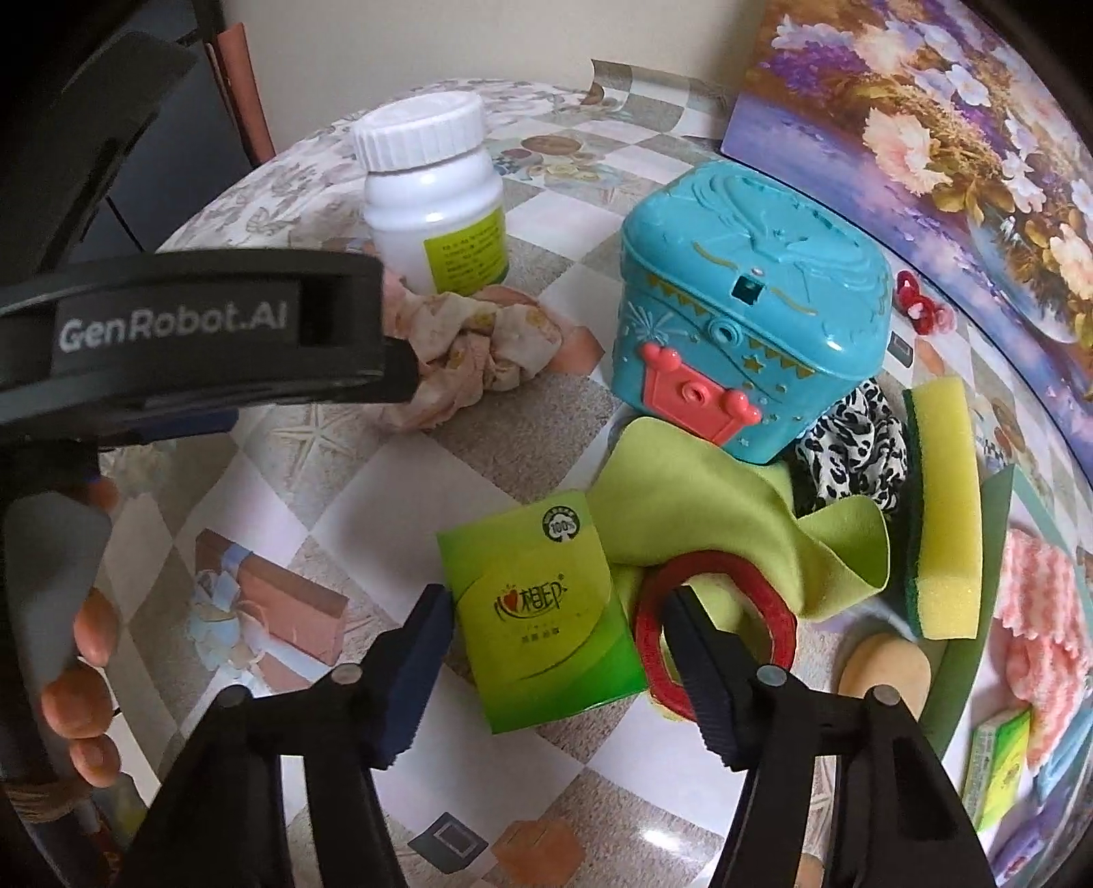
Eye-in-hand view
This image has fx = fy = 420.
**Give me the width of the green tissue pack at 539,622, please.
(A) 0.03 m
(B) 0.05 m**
(B) 0.05 m

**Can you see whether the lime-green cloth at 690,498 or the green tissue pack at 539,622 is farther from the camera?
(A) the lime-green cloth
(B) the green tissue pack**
(A) the lime-green cloth

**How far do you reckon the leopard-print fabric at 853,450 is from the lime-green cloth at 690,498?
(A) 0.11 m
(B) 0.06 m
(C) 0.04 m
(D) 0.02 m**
(B) 0.06 m

